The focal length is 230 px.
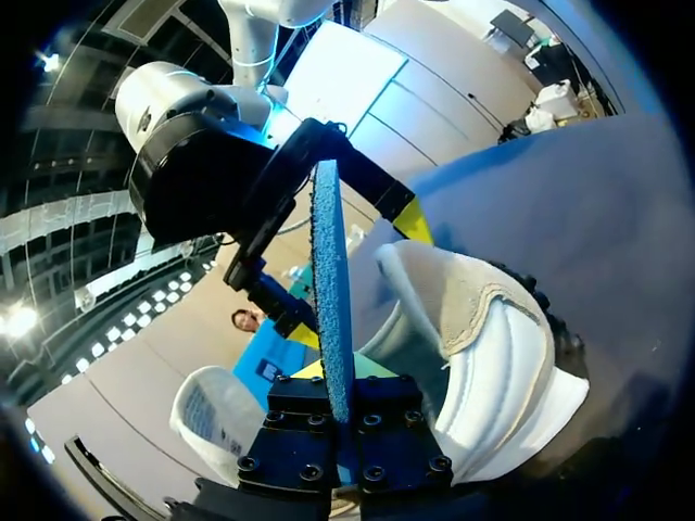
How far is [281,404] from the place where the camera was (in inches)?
2.78

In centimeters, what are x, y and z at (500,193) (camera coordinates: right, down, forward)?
(20.1, -9.4, 23.9)

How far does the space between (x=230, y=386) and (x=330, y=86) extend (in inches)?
67.25

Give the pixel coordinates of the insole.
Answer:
[330,293]

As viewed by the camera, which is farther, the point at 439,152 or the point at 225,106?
the point at 439,152

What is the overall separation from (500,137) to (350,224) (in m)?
1.778

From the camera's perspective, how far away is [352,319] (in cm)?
44.9

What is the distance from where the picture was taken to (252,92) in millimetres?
220

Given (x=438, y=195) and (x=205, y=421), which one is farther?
(x=438, y=195)

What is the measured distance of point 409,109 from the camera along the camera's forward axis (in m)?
1.668

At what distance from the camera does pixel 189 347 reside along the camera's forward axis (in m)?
1.780

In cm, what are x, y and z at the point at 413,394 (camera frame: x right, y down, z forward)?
(2.4, 4.6, 7.1)

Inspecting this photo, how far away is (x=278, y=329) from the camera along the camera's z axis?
0.152 meters

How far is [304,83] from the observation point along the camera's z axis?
4.008 ft

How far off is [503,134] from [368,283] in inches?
86.71

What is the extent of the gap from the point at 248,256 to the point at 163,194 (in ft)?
0.285

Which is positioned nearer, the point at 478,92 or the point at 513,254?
the point at 513,254

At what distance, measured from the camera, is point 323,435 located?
60mm
